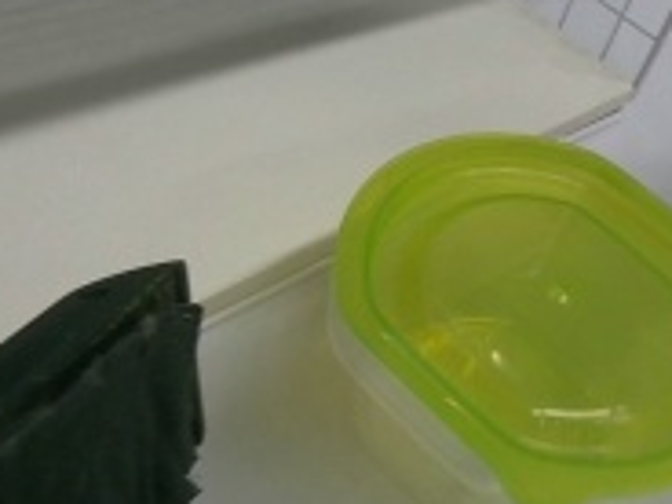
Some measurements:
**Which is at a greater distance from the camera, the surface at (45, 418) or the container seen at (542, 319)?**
container seen at (542, 319)

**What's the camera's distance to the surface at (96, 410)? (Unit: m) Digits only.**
0.076

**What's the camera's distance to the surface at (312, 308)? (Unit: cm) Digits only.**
24.1

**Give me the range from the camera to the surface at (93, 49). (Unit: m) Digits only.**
0.279

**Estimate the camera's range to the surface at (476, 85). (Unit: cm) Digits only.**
31.1

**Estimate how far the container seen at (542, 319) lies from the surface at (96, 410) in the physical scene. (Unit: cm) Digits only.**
16.7

